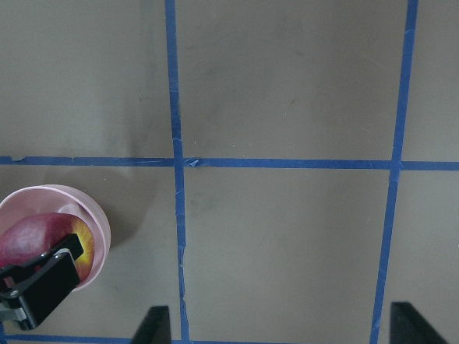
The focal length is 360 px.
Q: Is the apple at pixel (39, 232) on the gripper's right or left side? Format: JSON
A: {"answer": "left"}
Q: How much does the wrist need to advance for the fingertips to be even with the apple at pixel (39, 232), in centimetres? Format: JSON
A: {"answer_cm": 18}
